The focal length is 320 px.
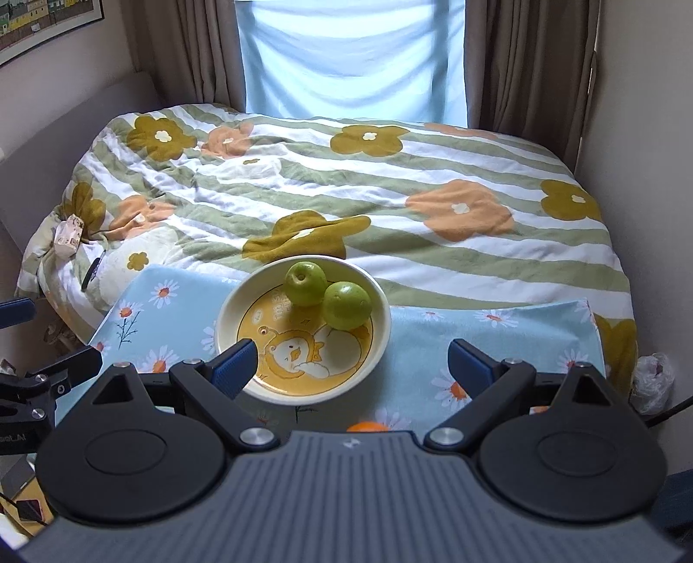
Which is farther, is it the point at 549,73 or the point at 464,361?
the point at 549,73

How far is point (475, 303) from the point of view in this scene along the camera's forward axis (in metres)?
0.596

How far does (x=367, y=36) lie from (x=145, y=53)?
1.168 meters

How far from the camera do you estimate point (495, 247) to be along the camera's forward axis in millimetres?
698

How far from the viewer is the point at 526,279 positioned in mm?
617

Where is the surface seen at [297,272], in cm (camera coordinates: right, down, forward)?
(-6.1, 0.6, 37.2)

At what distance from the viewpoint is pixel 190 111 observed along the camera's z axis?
50.85 inches

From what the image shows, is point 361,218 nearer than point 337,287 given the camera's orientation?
No

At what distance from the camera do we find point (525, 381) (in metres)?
0.075

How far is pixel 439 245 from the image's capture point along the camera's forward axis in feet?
2.349

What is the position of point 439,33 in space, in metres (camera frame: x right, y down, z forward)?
(0.395, -1.034, 1.110)

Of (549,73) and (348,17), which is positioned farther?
(348,17)

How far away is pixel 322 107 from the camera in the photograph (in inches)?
57.96

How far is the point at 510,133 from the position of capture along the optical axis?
121.3cm

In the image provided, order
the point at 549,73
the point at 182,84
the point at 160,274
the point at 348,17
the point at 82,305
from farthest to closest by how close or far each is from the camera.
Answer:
the point at 182,84
the point at 348,17
the point at 549,73
the point at 82,305
the point at 160,274

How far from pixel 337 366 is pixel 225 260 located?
0.493m

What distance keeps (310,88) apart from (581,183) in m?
1.332

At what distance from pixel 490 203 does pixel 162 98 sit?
1.694 m

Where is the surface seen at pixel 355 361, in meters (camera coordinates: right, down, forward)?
(0.006, 0.102, 0.337)

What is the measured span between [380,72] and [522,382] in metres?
1.549

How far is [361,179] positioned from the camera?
923 millimetres

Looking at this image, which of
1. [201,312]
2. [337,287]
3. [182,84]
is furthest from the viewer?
[182,84]

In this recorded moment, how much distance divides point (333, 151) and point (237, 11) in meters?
1.005
